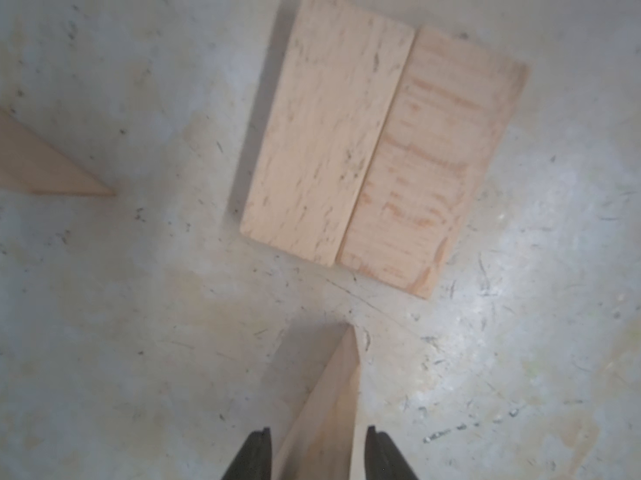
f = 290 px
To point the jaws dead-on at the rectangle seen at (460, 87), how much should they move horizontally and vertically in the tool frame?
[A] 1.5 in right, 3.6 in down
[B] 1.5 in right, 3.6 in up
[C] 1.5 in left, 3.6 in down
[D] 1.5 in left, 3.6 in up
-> [B] 1.5 in right, 3.6 in up
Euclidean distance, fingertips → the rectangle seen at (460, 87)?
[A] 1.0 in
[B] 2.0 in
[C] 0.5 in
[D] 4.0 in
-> [D] 4.0 in
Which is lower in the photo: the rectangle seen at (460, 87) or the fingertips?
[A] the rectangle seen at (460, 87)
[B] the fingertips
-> [B] the fingertips
